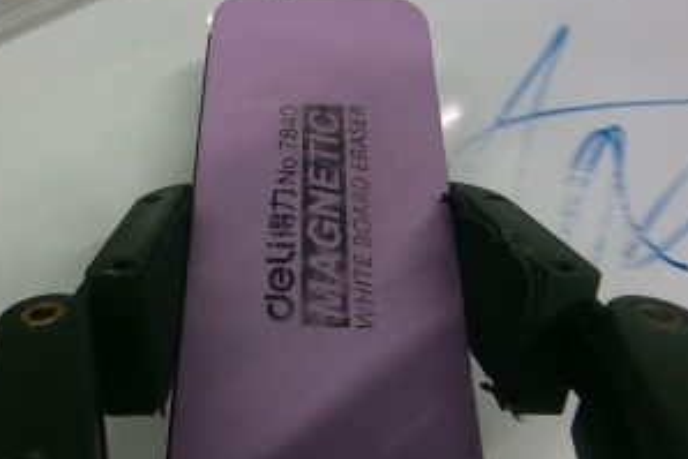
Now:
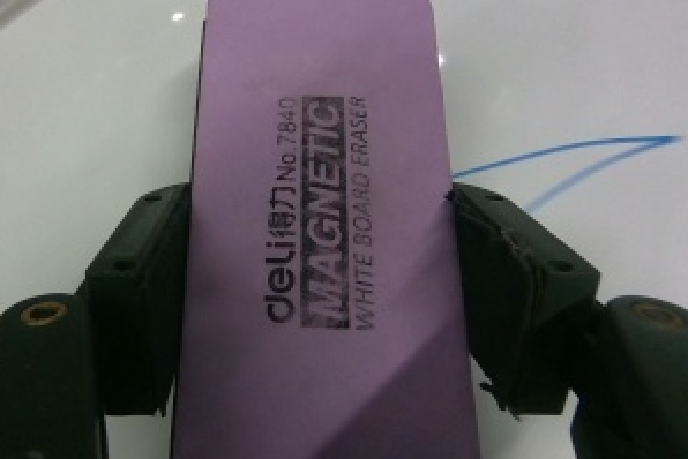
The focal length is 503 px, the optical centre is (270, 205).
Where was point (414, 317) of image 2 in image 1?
moved
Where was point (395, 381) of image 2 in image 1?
moved
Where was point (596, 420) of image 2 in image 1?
on the gripper
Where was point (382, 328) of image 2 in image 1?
moved
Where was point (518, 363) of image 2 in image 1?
on the gripper
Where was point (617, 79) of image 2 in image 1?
out of view
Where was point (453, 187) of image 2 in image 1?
on the gripper
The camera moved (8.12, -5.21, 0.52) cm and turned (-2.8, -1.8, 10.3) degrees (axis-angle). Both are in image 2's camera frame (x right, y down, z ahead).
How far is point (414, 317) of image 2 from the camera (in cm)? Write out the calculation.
Match in image 1: it moved, so can't triangulate
Depth ≈ 7.9 cm
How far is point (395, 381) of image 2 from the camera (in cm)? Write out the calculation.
Match in image 1: it moved, so can't triangulate
Depth ≈ 7.6 cm
